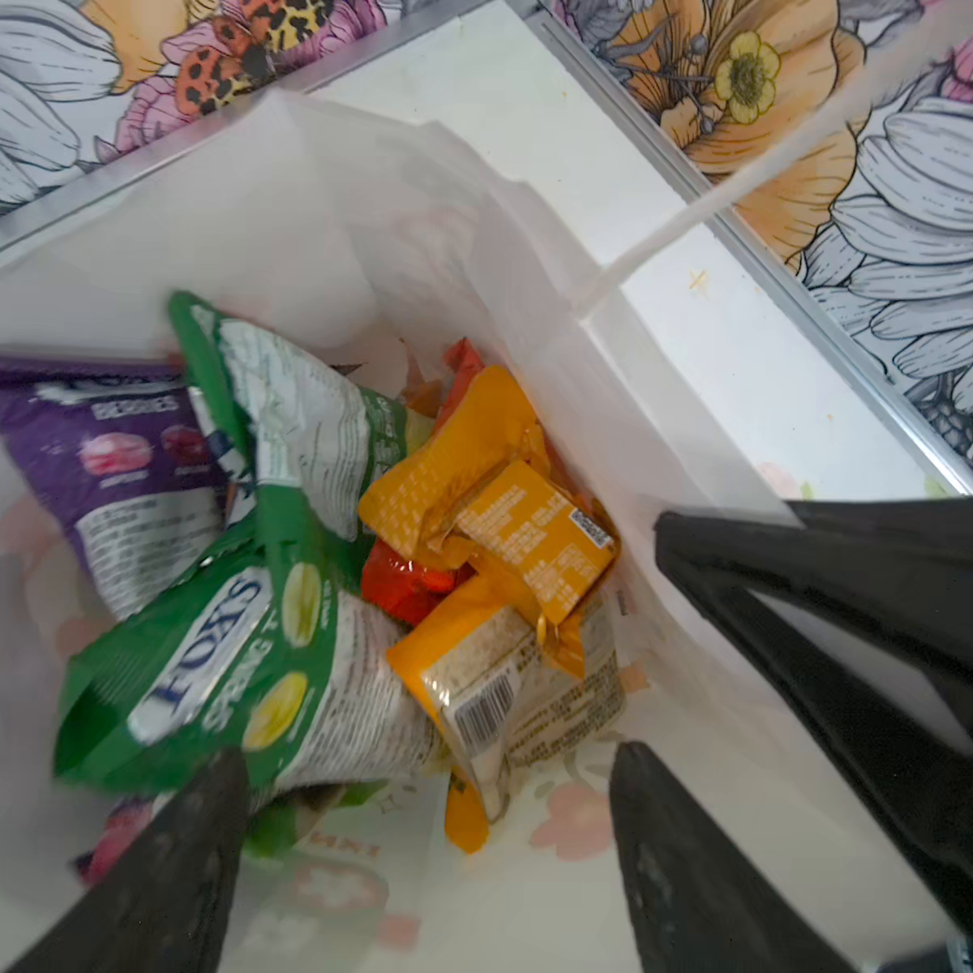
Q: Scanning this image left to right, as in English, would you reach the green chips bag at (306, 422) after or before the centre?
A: before
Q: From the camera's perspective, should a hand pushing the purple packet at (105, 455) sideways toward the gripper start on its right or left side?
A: left
